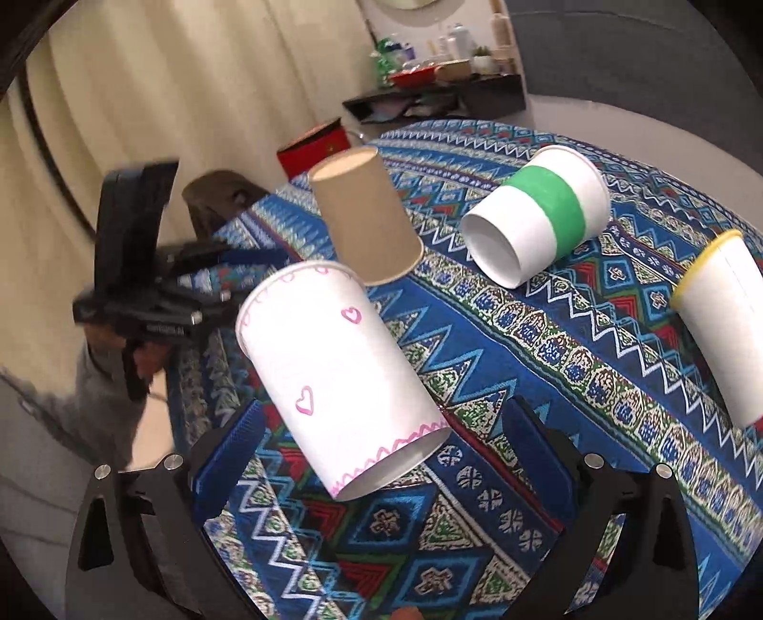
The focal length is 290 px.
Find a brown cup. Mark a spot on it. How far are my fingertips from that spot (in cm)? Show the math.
Where the fingertips would meet: at (382, 398), depth: about 12.9 cm
Brown cup: at (372, 233), depth: about 18.6 cm
Forward = object depth - fingertip depth = 18.6 - 12.9 = 5.7 cm
Right of the fingertips: about -0.6 cm
Down from the fingertips: about -9.1 cm
Total distance = sqrt(forward^2 + right^2 + down^2) = sqrt(5.7^2 + (-0.6)^2 + (-9.1)^2) = 10.8 cm
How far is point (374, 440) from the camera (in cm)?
8.9
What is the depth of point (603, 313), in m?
0.140
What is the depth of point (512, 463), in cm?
10.9
